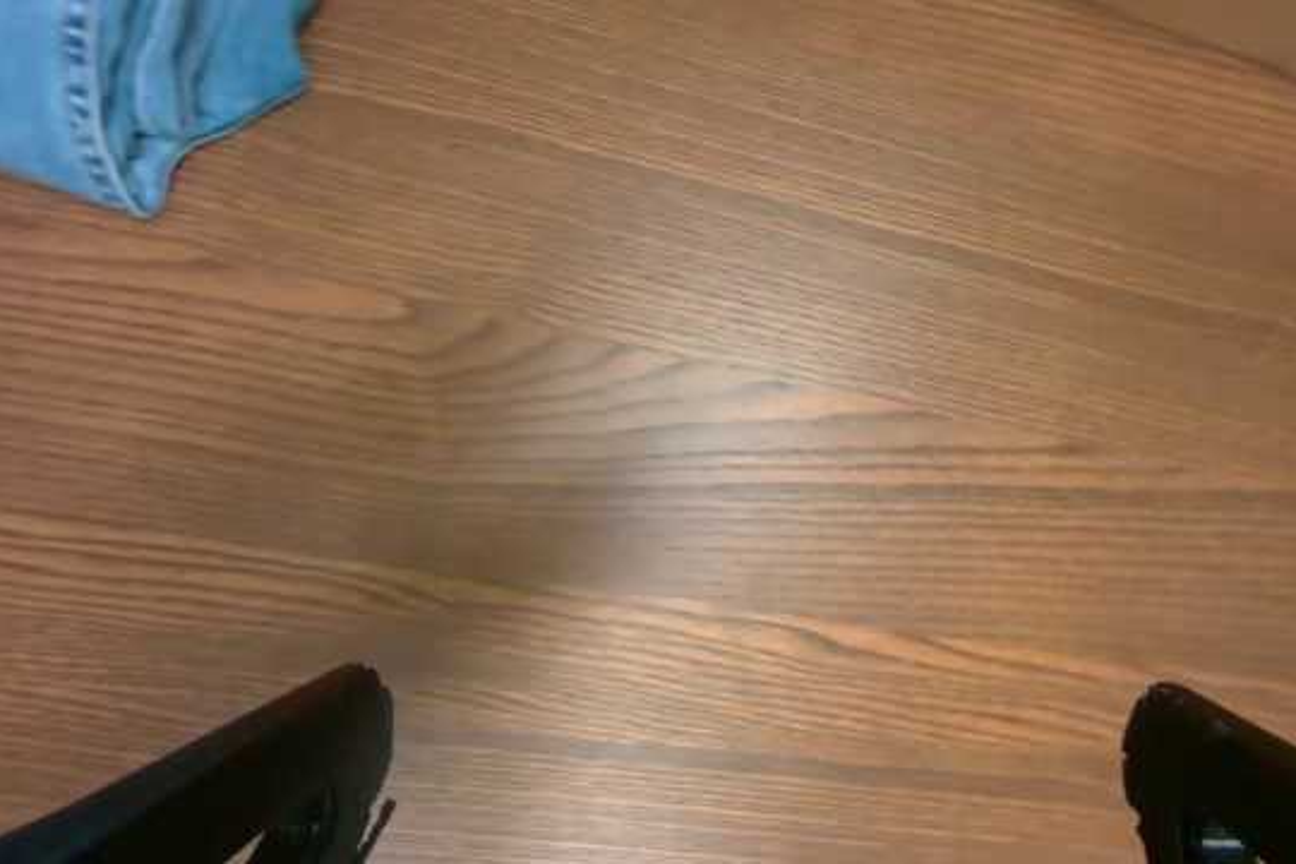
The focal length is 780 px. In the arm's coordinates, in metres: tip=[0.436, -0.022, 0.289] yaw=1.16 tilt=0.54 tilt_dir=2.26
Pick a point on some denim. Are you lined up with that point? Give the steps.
Denim: pixel (128, 75)
Going straight down, the gripper lands at: (599, 515)
Error right in the image ≈ -0.187 m
Error up in the image ≈ 0.177 m
Image right, in the arm's axes = (cos(yaw), sin(yaw)) = (cos(1.16), sin(1.16)) = (0.399, 0.917)
Image up, in the arm's axes = (-sin(yaw), cos(yaw)) = (-0.917, 0.399)
Move = error right × image right + error up × image up = -0.187 × (0.399, 0.917) + 0.177 × (-0.917, 0.399) = (-0.237, -0.101) m
Target = tip + move = (0.436, -0.022) + (-0.237, -0.101) = (0.199, -0.123) m
Length of the move = √((-0.237)² + (-0.101)²) = 0.258 m
Lined up (within 0.02 m)? 0.258 ≥ 0.02, so no
